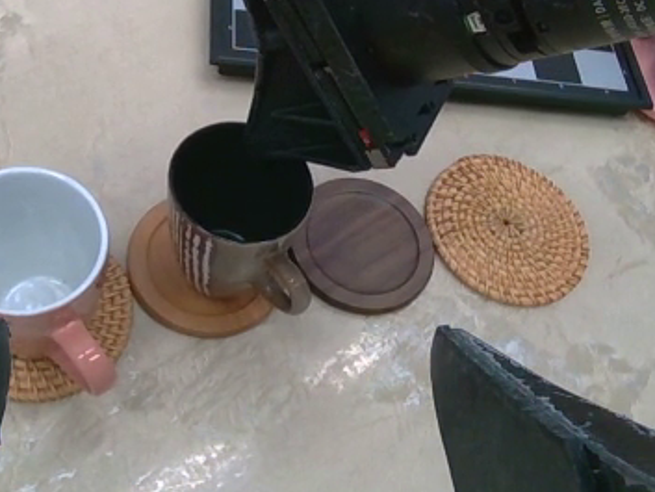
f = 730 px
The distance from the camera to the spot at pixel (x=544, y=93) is 51.1 centimetres.
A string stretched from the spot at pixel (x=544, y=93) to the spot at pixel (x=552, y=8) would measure 31.2 centimetres.
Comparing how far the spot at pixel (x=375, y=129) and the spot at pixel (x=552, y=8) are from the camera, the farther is the spot at pixel (x=375, y=129).
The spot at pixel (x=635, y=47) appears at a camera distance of 58.1 centimetres.
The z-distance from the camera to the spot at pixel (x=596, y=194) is 50.5 centimetres.
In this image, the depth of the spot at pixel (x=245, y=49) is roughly 46.4 centimetres.
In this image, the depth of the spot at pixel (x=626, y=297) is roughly 46.9 centimetres.
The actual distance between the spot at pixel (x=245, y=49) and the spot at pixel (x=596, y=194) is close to 25.5 centimetres.
